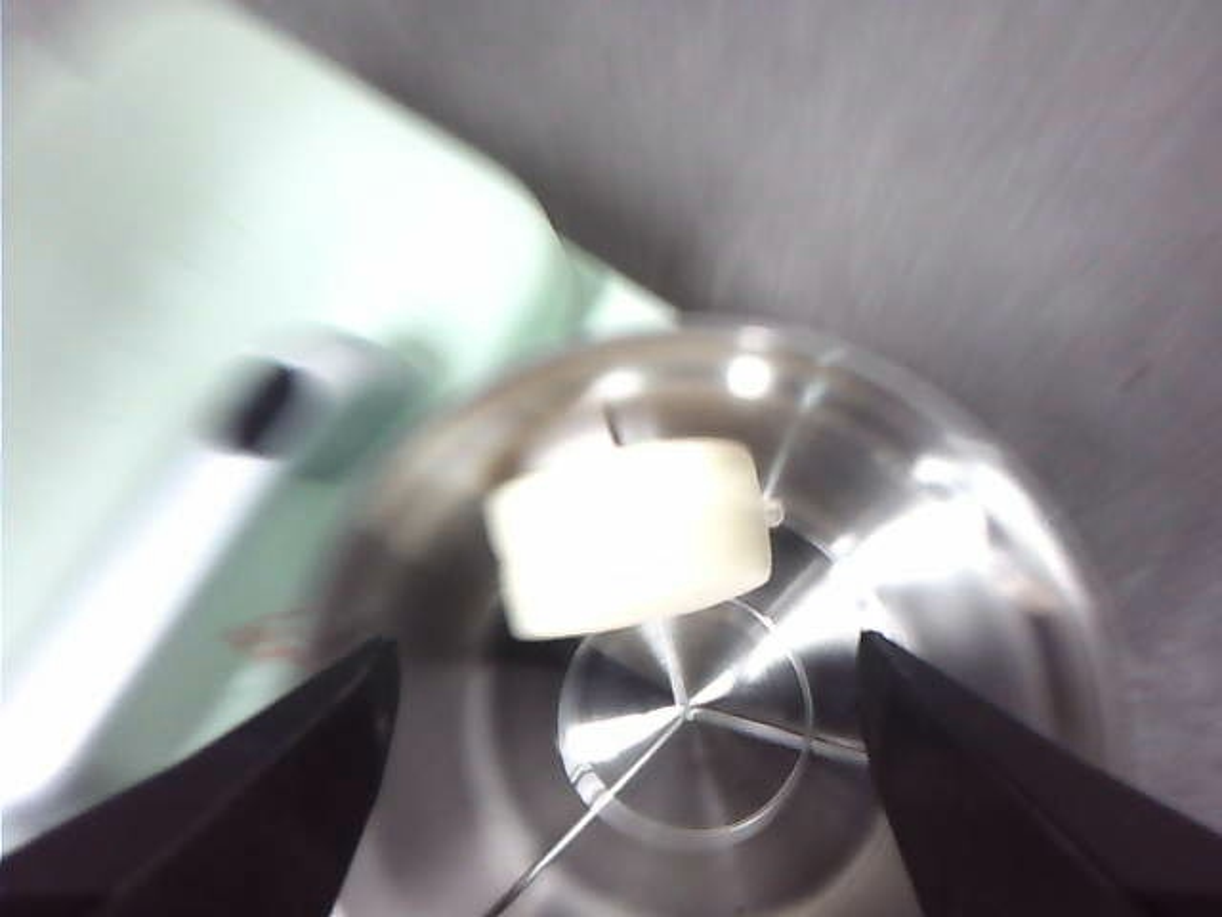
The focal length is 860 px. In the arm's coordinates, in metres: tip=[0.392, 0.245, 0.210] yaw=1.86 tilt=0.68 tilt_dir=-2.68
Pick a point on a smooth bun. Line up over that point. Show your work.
Smooth bun: pixel (631, 535)
Where the gripper would land: (676, 687)
Gap right in the image: about -0.005 m
Gap up in the image: about 0.026 m
Image right, in the arm's axes = (cos(yaw), sin(yaw)) = (cos(1.86), sin(1.86)) = (-0.285, 0.958)
Image up, in the arm's axes = (-sin(yaw), cos(yaw)) = (-0.958, -0.285)
Move = gap right * image right + gap up * image up = -0.005 * (-0.285, 0.958) + 0.026 * (-0.958, -0.285) = (-0.023, -0.012) m
Target = tip + move = (0.392, 0.245) + (-0.023, -0.012) = (0.369, 0.233) m
Length of the move = sqrt((-0.023)^2 + (-0.012)^2) = 0.026 m
Lined up to begin with (within 0.02 m)? 0.026 >= 0.02, so no
